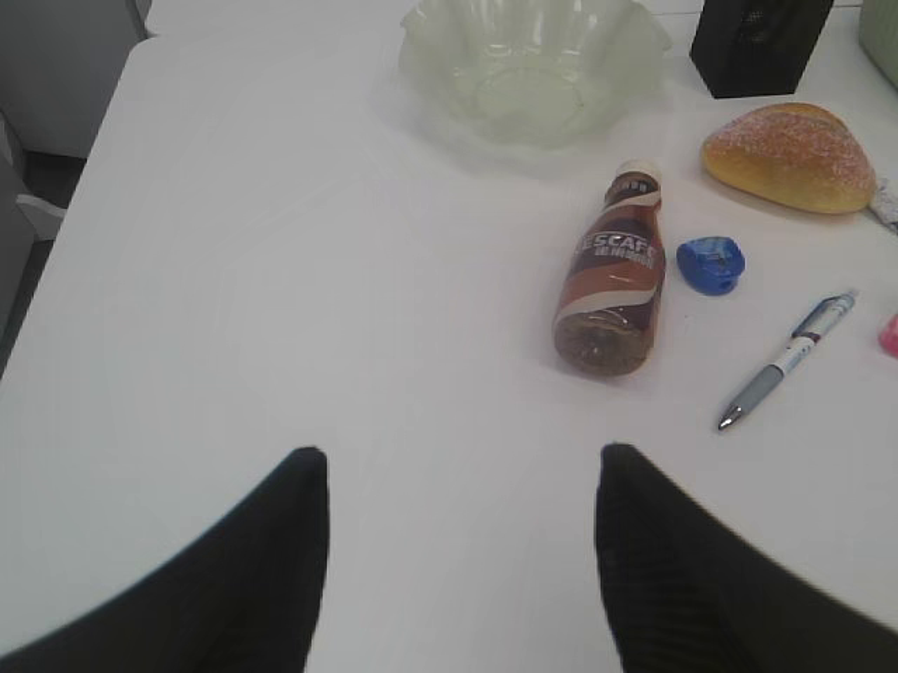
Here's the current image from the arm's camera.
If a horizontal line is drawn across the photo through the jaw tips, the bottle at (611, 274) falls above it.
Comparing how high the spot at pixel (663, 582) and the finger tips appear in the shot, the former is lower.
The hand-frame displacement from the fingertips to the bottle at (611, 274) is 87 millimeters to the right, 47 millimeters down and 273 millimeters forward.
